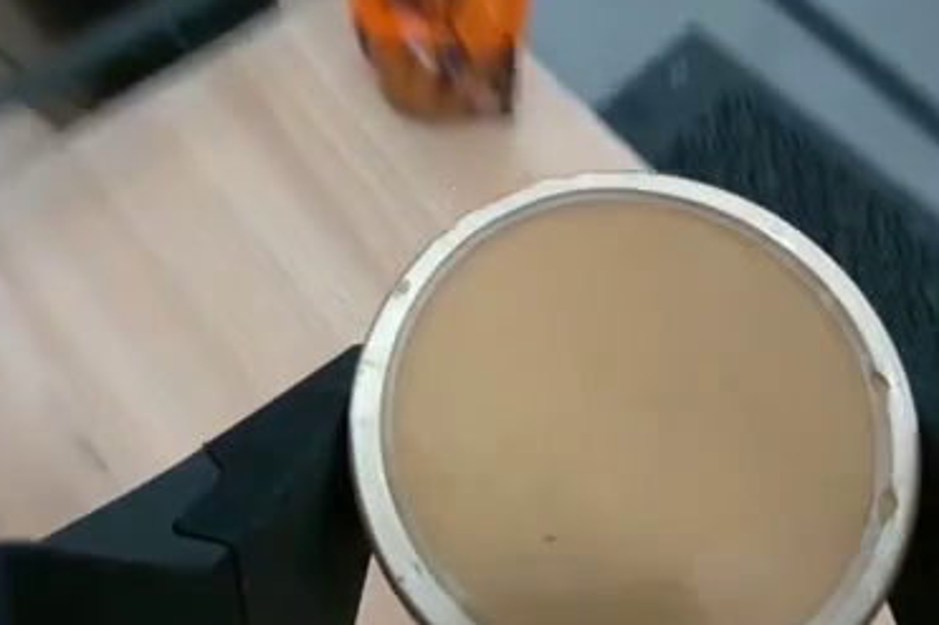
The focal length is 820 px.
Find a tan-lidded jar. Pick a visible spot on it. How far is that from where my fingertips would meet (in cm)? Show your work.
Where the fingertips would meet: pixel (620, 387), depth ≈ 10.9 cm
Tan-lidded jar: pixel (634, 431), depth ≈ 8.7 cm
Forward = object depth - fingertip depth = 8.7 - 10.9 = -2.2 cm
Right of the fingertips ≈ -0.1 cm
Down from the fingertips ≈ 0.1 cm
Total distance = sqrt(forward^2 + right^2 + down^2) = sqrt((-2.2)^2 + (-0.1)^2 + 0.1^2) = 2.2 cm
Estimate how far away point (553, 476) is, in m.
0.085
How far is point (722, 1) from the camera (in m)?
1.520
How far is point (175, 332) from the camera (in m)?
0.260
